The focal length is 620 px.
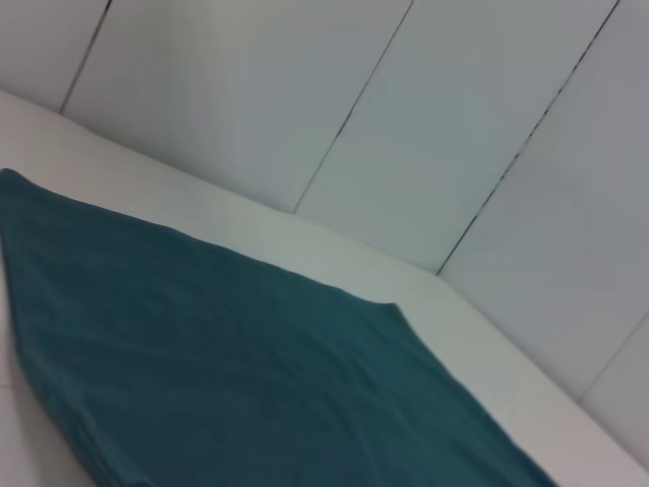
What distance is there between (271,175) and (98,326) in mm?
598

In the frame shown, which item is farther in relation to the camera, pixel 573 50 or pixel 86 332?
pixel 573 50

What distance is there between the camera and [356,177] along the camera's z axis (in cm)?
107.2

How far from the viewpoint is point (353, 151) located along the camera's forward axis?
1.046 meters

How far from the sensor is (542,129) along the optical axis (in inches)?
46.42

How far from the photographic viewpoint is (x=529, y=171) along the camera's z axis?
3.849 feet

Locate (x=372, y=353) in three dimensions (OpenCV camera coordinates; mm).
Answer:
(59, 115, 672)

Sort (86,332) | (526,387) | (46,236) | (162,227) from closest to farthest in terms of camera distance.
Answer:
(86,332) → (46,236) → (162,227) → (526,387)

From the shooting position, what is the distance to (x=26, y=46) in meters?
0.794

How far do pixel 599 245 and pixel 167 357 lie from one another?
0.819 m

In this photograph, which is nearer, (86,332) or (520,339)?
(86,332)

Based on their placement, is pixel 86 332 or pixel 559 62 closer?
pixel 86 332

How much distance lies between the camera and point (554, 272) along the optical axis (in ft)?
3.543

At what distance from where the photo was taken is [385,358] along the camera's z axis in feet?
2.238

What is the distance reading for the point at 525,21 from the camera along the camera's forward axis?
3.499 feet

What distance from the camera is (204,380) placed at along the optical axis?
1.478 feet

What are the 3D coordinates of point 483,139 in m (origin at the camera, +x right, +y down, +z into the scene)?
(0.306, -0.201, 1.151)

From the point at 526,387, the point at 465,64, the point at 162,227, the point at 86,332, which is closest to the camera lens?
the point at 86,332

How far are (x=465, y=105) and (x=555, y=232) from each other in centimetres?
27.5

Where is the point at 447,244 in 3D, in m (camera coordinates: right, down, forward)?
(0.261, -0.008, 1.242)

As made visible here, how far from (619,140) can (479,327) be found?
1.290ft

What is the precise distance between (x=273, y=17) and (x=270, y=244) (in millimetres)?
329

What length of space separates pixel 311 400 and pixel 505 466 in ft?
0.725
